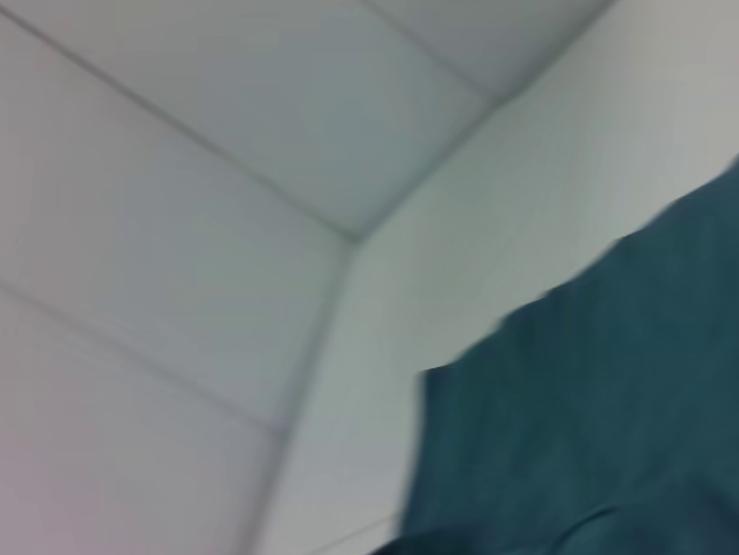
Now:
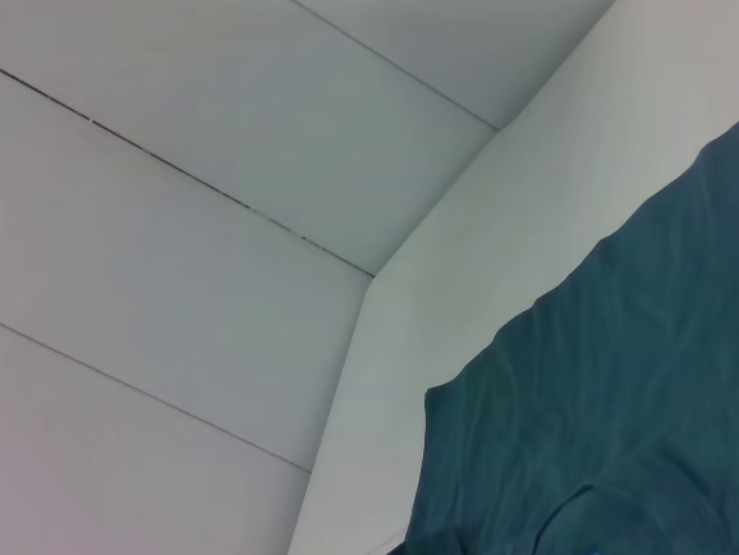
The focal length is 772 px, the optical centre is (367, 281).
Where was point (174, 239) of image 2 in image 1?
[155, 191]
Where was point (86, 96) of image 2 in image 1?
[67, 31]
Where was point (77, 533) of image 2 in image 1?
[45, 496]
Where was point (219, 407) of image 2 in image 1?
[196, 369]
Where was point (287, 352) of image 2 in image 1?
[268, 315]
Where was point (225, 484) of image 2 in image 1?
[200, 449]
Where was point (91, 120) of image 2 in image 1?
[72, 57]
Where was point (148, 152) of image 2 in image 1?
[131, 96]
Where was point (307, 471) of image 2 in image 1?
[285, 438]
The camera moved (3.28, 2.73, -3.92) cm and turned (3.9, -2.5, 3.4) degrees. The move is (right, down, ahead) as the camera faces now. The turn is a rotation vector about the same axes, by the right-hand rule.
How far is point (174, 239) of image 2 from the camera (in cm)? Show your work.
In image 1: (155, 191)
Lens distortion: small
Corrected for the turn = (155, 191) rotated by (-3.9, 2.5, -3.4) degrees = (188, 256)
Disparity in y = 256 − 239 = 17 px
Pixels from centre = 256 − 281 = -25 px
Depth = (focal length × move down − pixels from centre × move ahead) ÷ disparity = (772 × 2.73 − (-25) × (-3.92)) ÷ 17 = (2107.56 − 98) ÷ 17 = 2009.56 ÷ 17 = 118.2 cm
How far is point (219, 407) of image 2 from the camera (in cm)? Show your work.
In image 1: (196, 369)
Lens distortion: small
Corrected for the turn = (196, 369) rotated by (-3.9, 2.5, -3.4) degrees = (236, 431)
Disparity in y = 431 − 407 = 24 px
Pixels from centre = 431 − 281 = 150 px
Depth = (focal length × move down − pixels from centre × move ahead) ÷ disparity = (772 × 2.73 − 150 × (-3.92)) ÷ 24 = (2107.56 − (-588)) ÷ 24 = 2695.56 ÷ 24 = 112.3 cm
